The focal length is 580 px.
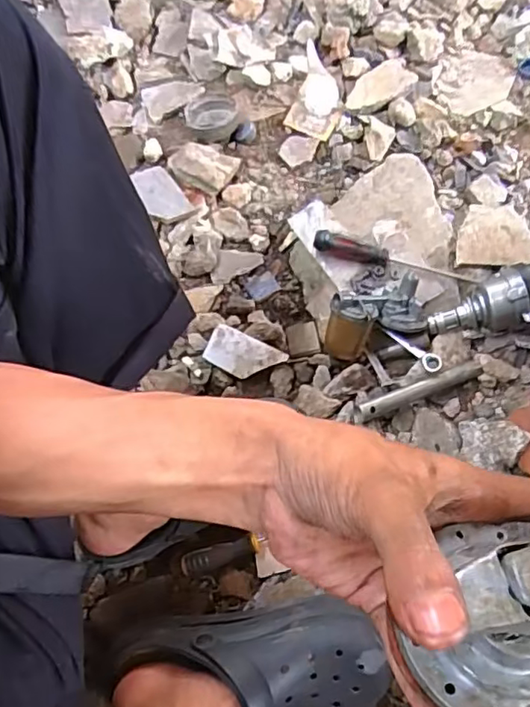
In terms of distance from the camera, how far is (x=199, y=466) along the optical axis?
26.2 centimetres

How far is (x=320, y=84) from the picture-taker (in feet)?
3.06

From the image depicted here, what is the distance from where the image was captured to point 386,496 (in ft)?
0.61

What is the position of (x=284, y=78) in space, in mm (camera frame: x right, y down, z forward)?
(37, -416, 943)

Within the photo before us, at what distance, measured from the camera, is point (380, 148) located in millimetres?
879

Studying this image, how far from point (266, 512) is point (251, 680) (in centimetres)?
34.2

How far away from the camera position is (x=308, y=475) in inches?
8.45

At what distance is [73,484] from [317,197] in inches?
25.32

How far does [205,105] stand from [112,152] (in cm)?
54.0

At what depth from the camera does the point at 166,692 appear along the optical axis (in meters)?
0.49

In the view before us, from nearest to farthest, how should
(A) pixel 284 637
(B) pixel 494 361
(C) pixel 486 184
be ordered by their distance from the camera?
1. (A) pixel 284 637
2. (B) pixel 494 361
3. (C) pixel 486 184

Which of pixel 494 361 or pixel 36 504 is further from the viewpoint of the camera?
pixel 494 361

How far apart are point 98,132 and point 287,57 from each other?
64.1 centimetres

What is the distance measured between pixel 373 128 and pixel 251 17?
0.901 feet

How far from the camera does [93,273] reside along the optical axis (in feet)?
1.42

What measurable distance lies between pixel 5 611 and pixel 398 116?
81.2cm

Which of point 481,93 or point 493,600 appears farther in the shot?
point 481,93

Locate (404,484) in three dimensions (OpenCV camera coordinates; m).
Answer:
(0.048, 0.045, 0.191)

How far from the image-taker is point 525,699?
0.17 m

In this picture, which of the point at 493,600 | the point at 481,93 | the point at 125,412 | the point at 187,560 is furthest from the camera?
the point at 481,93

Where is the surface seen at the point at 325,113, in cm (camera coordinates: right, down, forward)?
(9.8, -35.7, 91.3)

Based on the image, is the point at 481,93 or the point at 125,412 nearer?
the point at 125,412

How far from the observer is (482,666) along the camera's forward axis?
7.09 inches
